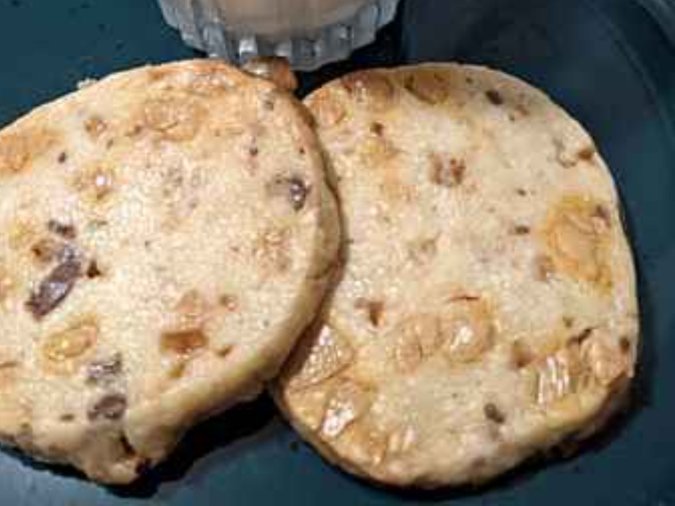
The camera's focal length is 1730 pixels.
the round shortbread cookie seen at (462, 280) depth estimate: 26.0 centimeters
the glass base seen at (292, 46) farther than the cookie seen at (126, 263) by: 4.7 centimeters
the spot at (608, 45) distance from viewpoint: 30.2 centimeters
